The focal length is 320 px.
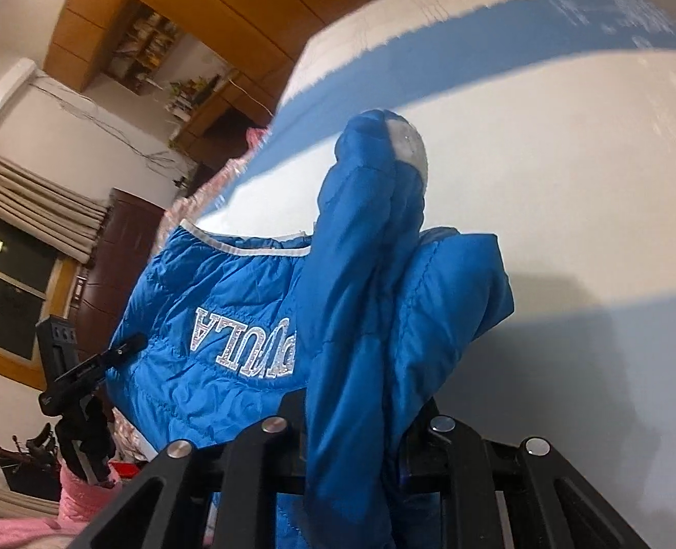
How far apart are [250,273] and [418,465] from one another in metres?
0.29

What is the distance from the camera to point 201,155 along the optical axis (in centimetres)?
280.4

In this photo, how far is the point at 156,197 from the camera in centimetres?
250.4

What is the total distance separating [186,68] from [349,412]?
11.383 feet

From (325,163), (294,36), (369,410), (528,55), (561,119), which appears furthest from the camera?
(294,36)

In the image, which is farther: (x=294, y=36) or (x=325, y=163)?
(x=294, y=36)

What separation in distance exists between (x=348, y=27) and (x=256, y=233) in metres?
0.79

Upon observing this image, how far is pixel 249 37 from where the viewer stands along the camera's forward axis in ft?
5.57

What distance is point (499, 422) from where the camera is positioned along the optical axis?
8.01 inches

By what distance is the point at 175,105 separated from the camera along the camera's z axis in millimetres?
2498

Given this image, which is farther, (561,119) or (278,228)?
(278,228)

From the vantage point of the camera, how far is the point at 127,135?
229.6 cm

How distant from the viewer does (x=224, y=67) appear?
2.40 meters

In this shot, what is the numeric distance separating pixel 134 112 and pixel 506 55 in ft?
10.84

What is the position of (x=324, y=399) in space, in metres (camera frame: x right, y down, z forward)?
(-0.004, 0.032, 0.076)

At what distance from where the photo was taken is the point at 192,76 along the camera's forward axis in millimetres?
2481

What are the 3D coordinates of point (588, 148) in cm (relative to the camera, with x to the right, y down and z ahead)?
(25.1, -13.1, 22.5)

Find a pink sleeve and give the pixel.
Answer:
(80,493)
